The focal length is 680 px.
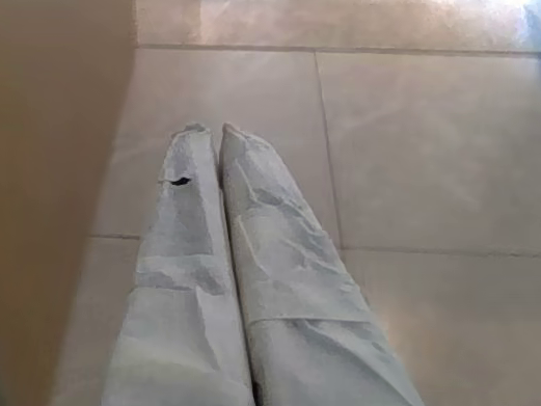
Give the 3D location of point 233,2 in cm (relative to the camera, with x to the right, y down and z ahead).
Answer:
(-9.8, -50.4, 169.9)

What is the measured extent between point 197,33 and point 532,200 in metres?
0.80

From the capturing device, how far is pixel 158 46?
4.977ft

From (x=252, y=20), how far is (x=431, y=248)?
79.4 cm

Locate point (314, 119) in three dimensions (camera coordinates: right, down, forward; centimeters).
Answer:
(7.9, -16.1, 133.9)

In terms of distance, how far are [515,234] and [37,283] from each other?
75.2cm

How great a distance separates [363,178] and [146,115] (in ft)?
1.41

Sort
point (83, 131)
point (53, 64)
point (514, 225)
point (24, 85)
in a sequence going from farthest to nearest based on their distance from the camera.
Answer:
1. point (514, 225)
2. point (83, 131)
3. point (53, 64)
4. point (24, 85)

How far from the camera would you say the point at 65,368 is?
866 millimetres

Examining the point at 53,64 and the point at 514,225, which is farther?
the point at 514,225

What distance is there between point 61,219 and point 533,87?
1.04 m

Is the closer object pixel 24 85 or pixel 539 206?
pixel 24 85

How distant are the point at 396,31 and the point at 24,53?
1.12m

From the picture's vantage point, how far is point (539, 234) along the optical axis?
1143mm

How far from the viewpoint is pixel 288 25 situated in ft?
5.33

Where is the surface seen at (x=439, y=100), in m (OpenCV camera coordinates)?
(0.329, -0.206, 1.418)

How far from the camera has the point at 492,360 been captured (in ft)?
3.12

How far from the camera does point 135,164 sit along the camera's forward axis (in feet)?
3.92

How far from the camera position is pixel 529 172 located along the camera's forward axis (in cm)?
126.1

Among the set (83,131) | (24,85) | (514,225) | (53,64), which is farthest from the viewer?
(514,225)

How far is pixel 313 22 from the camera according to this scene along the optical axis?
164.0 centimetres

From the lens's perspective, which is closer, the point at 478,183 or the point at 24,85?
the point at 24,85

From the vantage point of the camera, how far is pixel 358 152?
4.160 ft
